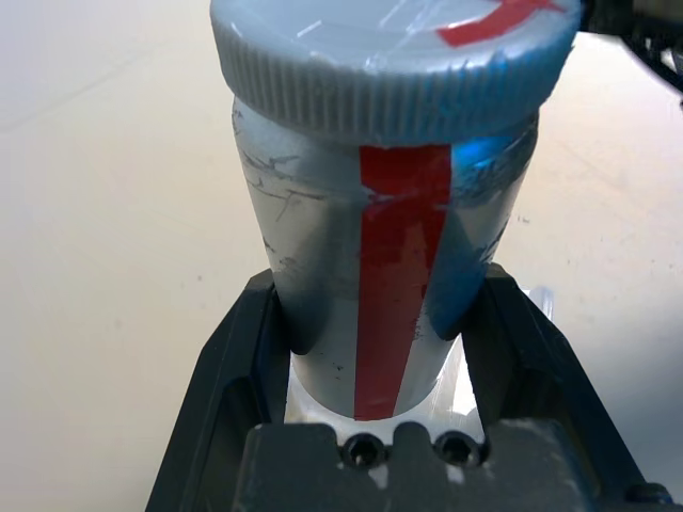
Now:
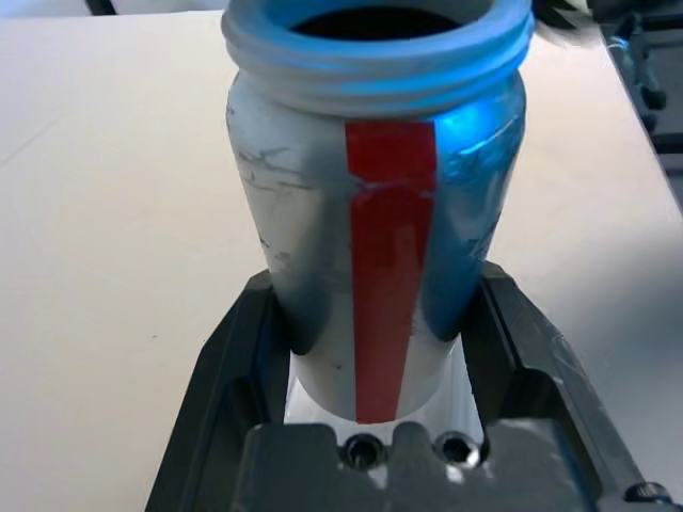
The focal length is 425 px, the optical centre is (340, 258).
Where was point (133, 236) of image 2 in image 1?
[204, 188]
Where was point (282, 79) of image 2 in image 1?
moved
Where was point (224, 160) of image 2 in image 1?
hidden
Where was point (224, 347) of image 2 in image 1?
on the gripper
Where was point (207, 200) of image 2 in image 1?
hidden
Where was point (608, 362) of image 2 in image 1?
[671, 399]
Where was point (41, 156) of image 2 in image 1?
[124, 101]
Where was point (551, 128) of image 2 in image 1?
[626, 169]
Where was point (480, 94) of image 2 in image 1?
moved
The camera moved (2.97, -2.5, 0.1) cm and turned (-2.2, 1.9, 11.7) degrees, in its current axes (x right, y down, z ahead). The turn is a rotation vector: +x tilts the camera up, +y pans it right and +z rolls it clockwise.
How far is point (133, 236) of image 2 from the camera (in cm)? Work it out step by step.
In image 1: (204, 188)
Lens distortion: small
With the camera's turn undone = (204, 188) rotated by (2.2, -1.9, -11.7) degrees = (174, 201)
Parallax in x = 174 - 133 = 41 px
Pixels from centre = 174 - 340 = -166 px
Depth = (focal length · move right - pixels from centre · move ahead) / parallax = (425 · 2.97 - (-166) · 0.1) / 41 = (1262.25 - (-16.6)) / 41 = 1278.85 / 41 = 31.2 cm
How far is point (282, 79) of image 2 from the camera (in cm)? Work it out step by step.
In image 1: it moved, so can't triangulate
Depth ≈ 5.9 cm
